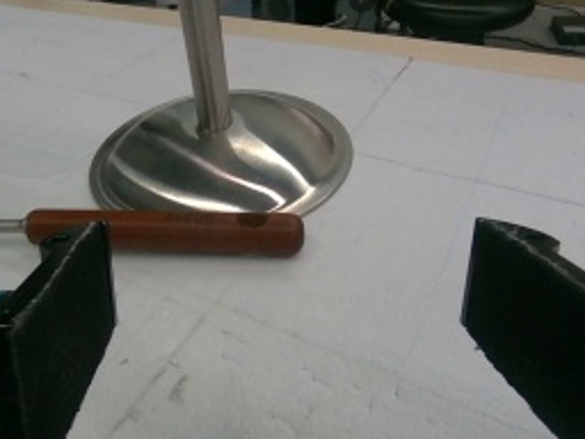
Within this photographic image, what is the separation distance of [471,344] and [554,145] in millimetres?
145

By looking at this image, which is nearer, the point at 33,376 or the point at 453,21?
the point at 33,376

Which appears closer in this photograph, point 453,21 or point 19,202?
point 19,202

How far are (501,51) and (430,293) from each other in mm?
259

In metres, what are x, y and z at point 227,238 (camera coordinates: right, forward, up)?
(-0.028, 0.208, -0.008)

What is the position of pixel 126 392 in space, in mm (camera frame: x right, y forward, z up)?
(-58, 166, -60)

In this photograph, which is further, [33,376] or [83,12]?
[83,12]

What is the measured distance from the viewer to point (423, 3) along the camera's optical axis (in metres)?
1.049

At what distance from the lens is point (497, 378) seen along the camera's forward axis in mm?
170

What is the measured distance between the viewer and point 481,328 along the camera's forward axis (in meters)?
0.100

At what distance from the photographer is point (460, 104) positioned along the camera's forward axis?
0.311 metres

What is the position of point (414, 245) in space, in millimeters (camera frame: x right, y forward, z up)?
(52, 219, -11)

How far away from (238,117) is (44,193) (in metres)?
0.116

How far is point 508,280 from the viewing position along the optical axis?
0.298 ft

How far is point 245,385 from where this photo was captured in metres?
0.168

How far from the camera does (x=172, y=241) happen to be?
0.210 m

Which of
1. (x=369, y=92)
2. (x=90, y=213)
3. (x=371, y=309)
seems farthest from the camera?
(x=369, y=92)

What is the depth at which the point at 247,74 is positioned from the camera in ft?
1.176

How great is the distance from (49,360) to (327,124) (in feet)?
0.787

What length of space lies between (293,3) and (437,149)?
142.2cm

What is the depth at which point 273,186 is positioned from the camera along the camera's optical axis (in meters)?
0.243

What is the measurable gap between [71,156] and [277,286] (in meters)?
0.164

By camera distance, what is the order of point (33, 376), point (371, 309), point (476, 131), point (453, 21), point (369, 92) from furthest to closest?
point (453, 21), point (369, 92), point (476, 131), point (371, 309), point (33, 376)
